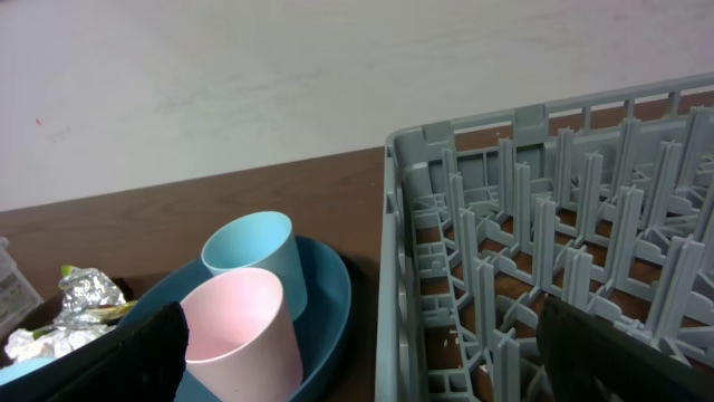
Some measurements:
### Which way should the camera pan to push the pink cup at pixel (243, 362) further from the centre of the view, right or left?
right

### Going by the picture, should the pink cup at pixel (243, 362) be shifted right or left to make it less off-centre?
right

